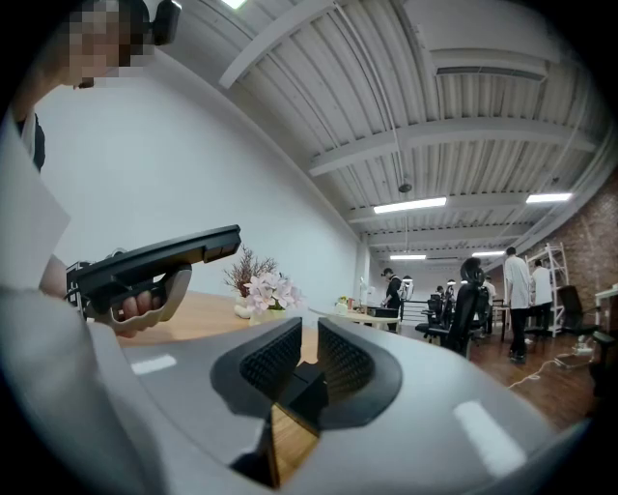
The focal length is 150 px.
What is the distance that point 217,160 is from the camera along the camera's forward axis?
113.3 centimetres

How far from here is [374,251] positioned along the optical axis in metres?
4.837

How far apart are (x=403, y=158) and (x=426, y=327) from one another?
8.886 ft

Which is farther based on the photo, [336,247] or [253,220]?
[336,247]

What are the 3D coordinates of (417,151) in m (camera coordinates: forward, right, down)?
(1.624, 1.548, -1.411)

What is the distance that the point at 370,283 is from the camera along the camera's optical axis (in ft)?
14.639

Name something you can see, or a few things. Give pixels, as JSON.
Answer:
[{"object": "handset", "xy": [165, 254]}]

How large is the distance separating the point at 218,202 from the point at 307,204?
140.2cm

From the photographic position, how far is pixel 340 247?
3.270 meters

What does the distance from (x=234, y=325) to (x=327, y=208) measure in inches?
106.23

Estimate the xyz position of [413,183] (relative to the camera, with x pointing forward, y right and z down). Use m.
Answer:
(2.222, 1.862, -1.176)

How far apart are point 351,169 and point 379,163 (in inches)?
19.58

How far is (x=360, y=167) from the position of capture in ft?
7.337

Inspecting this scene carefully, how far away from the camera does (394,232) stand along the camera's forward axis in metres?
4.069

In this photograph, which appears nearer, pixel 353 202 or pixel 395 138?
pixel 395 138

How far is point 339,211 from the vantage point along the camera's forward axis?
10.130 ft

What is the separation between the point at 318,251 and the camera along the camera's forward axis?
2508 mm

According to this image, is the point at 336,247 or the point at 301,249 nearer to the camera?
the point at 301,249
